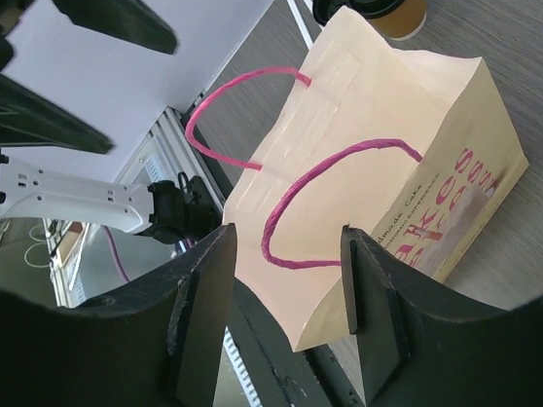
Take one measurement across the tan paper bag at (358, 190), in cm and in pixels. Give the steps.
True size ≈ 19.1 cm
Endpoints: (271, 312), (454, 58)
Size in pixels = √((454 - 271)² + (312 - 58)²) = 313 px
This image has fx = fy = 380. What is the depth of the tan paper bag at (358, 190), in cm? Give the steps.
Distance = focal length · true size / size in pixels = 380 · 19.1 / 313 = 23.2 cm
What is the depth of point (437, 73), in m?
0.212
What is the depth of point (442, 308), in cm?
6.9
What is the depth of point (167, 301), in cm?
7.3
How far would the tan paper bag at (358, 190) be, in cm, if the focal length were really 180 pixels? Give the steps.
Distance = focal length · true size / size in pixels = 180 · 19.1 / 313 = 11.0 cm
